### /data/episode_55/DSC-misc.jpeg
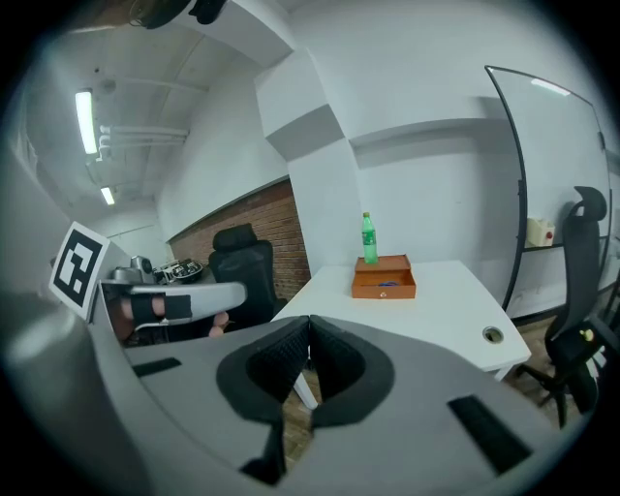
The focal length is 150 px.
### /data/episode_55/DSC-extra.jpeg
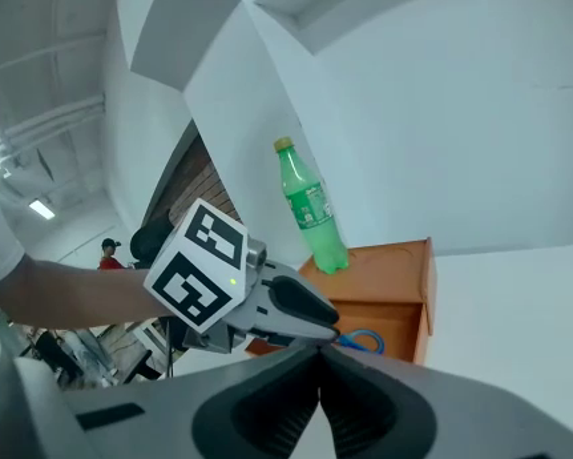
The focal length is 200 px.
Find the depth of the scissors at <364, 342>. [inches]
9.5 inches
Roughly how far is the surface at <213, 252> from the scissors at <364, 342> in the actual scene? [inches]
9.3 inches
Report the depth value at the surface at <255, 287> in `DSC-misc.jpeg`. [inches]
37.7 inches
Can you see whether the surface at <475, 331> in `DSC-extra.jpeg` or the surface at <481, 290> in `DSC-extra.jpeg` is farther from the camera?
the surface at <481, 290> in `DSC-extra.jpeg`
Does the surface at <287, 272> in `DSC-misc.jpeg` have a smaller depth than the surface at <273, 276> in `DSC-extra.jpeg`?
no
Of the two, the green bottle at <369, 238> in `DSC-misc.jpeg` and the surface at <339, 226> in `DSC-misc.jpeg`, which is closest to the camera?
the green bottle at <369, 238> in `DSC-misc.jpeg`
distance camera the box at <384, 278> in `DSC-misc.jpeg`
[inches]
23.5 inches
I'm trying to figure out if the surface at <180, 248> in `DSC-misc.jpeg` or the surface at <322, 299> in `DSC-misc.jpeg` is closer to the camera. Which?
the surface at <322, 299> in `DSC-misc.jpeg`
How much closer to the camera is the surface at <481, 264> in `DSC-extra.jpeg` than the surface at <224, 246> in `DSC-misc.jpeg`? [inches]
29.0 inches
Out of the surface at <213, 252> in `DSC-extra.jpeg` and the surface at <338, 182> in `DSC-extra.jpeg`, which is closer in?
the surface at <213, 252> in `DSC-extra.jpeg`
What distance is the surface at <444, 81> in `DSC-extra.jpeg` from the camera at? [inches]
12.4 inches
